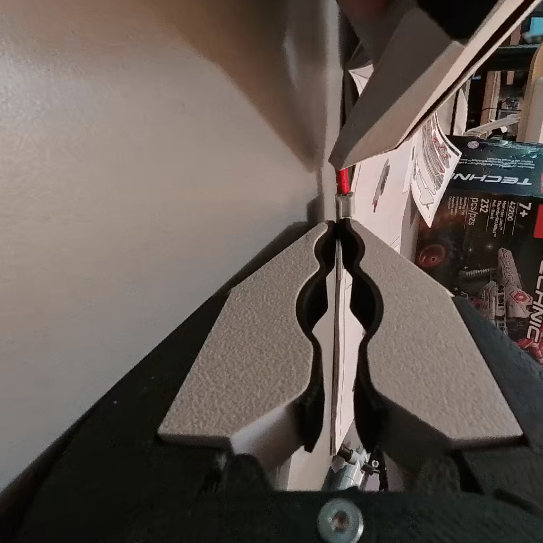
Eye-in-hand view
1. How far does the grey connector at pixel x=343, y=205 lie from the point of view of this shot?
0.140 metres
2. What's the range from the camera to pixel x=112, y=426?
0.072 metres
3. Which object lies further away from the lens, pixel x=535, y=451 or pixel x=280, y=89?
pixel x=280, y=89
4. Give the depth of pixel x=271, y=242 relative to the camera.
0.123 metres
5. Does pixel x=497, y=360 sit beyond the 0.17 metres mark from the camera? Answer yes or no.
no
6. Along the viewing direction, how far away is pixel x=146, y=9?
0.072 metres
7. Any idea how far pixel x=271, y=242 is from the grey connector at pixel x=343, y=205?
0.036 metres
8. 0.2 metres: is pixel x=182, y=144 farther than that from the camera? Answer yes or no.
no
